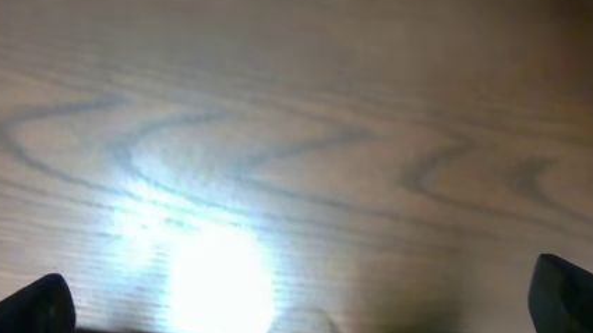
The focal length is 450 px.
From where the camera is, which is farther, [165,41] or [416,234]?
[416,234]

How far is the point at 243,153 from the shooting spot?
363 millimetres

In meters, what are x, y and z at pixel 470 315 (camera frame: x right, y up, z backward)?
(0.153, -0.130, -0.406)

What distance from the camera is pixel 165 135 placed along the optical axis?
0.36 meters

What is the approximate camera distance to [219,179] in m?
0.37

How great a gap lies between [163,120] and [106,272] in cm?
13.9

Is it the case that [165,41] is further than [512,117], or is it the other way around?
[512,117]

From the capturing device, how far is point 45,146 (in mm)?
355

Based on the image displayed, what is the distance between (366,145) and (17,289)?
316 mm

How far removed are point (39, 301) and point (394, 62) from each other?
1.035 ft

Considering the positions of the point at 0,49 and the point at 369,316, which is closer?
the point at 0,49

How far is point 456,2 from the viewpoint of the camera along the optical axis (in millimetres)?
343

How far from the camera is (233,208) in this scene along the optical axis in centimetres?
37.4

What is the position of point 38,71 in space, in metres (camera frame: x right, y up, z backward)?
(-0.200, 0.073, -0.341)

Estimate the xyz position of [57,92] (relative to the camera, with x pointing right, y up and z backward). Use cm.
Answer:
(-18.6, 5.8, -34.6)

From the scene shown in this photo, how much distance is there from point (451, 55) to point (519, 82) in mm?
61

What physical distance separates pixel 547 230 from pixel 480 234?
58 millimetres

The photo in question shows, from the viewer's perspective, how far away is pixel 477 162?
374mm

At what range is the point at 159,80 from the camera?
0.35 m

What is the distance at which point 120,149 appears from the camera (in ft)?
1.18

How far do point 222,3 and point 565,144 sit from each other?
0.985 feet
